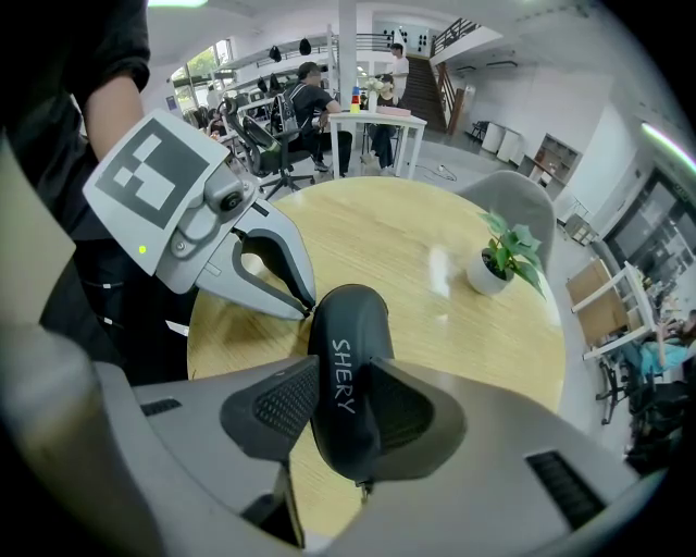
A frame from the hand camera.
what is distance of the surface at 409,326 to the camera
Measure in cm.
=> 17.2 centimeters
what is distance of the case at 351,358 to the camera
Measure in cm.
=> 10.6 centimeters
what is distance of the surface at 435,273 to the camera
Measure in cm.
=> 20.9 centimeters
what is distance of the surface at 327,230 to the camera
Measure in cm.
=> 26.0 centimeters
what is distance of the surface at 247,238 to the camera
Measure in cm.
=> 13.1 centimeters
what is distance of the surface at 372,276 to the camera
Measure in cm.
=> 20.9 centimeters
